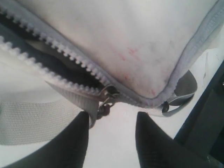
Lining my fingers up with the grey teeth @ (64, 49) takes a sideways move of 2.8 centimeters to the left.
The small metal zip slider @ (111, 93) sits 2.2 centimeters from the gripper's fingertips.
